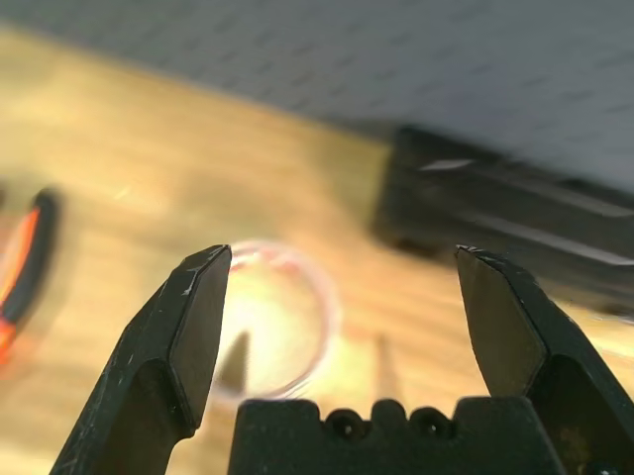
[INFO] point (139, 232) distance from viewpoint: 23 centimeters
[INFO] point-to-point distance point (157, 73)–point (300, 233): 15 centimeters
[INFO] point (248, 212) camera depth: 24 centimeters
[INFO] camera range to point (157, 73): 27 centimeters
[INFO] depth at point (90, 171): 24 centimeters
[INFO] point (326, 42) camera range: 22 centimeters
[INFO] depth reading for point (300, 233): 24 centimeters
